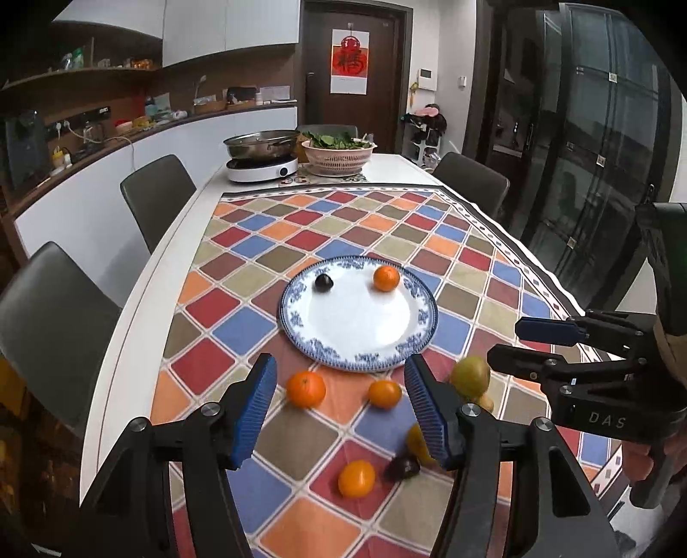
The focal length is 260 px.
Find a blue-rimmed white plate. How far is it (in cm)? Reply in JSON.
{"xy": [357, 326], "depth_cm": 34.2}
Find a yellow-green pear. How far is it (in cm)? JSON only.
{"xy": [471, 377], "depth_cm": 24.5}
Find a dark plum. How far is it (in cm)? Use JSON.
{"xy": [323, 282], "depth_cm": 38.1}
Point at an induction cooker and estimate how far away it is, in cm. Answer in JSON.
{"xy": [262, 159], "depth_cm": 72.6}
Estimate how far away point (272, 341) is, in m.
0.323
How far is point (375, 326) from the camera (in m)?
0.345
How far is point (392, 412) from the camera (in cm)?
25.6
